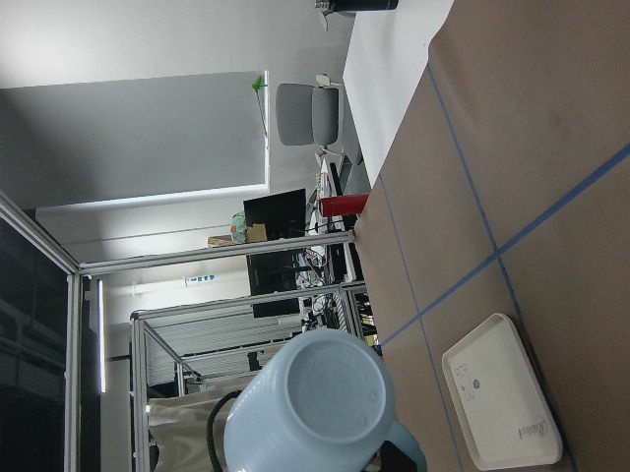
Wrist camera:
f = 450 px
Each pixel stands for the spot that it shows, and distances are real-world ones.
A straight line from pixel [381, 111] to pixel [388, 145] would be 11.7 centimeters long.
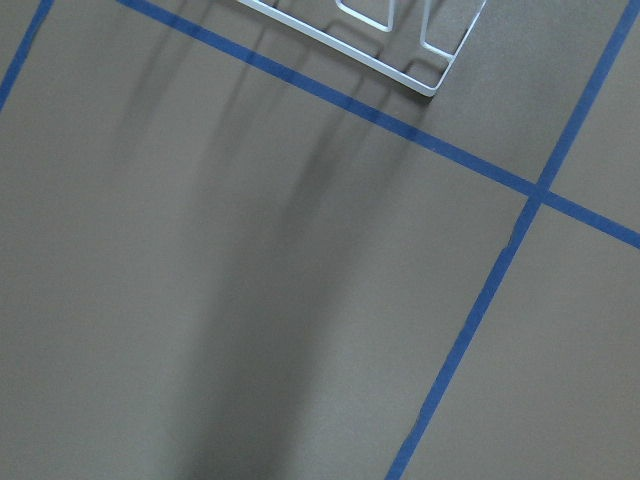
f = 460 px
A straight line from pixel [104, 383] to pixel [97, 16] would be 28.4 centimeters long.
